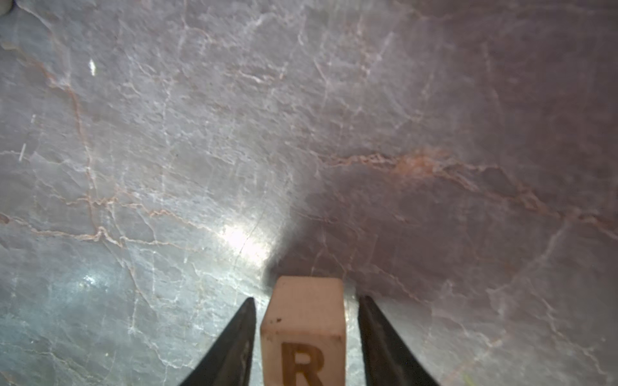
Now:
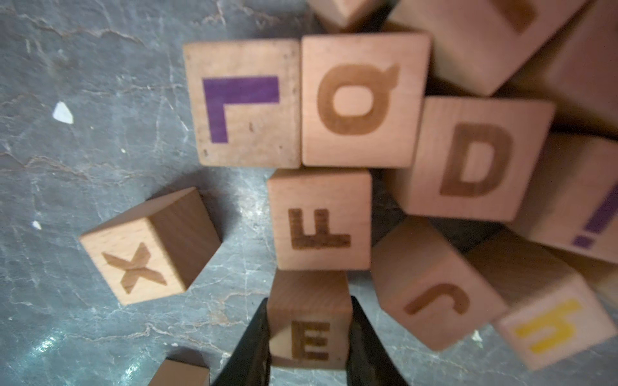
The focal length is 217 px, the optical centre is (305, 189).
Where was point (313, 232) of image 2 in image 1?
out of view
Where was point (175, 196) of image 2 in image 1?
out of view
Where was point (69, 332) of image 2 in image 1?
out of view
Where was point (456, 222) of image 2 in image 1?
out of view
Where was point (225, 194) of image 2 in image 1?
out of view
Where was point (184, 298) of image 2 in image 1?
out of view
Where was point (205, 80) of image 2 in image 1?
out of view
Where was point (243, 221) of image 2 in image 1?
out of view
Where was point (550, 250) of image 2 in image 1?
out of view
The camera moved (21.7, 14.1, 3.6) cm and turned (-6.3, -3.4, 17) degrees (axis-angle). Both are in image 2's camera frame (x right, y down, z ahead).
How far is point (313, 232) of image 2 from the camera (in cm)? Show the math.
Match in image 1: out of view, so can't triangulate
Depth ~ 6.8 cm
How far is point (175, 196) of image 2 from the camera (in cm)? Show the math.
Match in image 1: out of view, so can't triangulate
Depth ~ 9.2 cm
